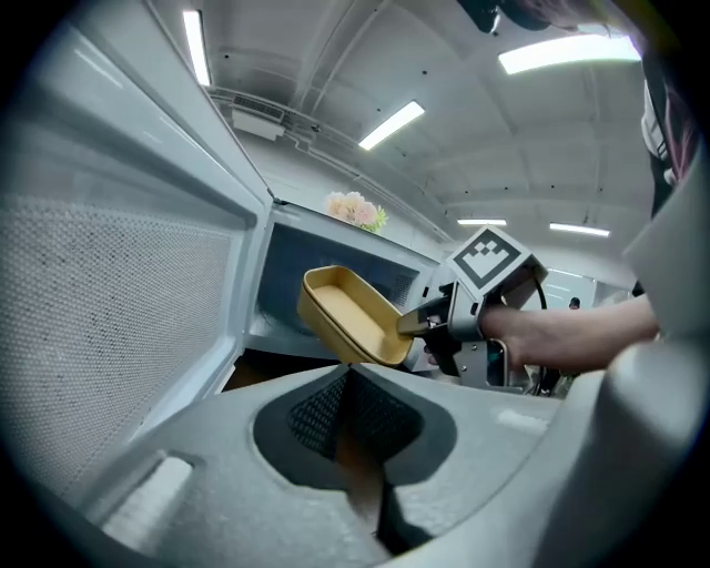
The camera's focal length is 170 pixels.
the spot at pixel (477, 198) / the container at (350, 314) distance (centimetres): 523.4
the container at (350, 314) depth estimate (centimetres): 26.2
sensor-to-spot at pixel (260, 141) distance (centimetres): 247.4
estimated depth of the spot at pixel (199, 322) (centimetres): 12.0
viewer distance to the spot at pixel (223, 363) (centimetres): 16.1
the spot at pixel (254, 171) z-depth (centimetres): 12.3
lens-to-spot at pixel (301, 160) distance (centimetres): 291.6
Euclidean distance the spot at pixel (223, 363) to the spot at pixel (301, 160) (centimetres): 390.5
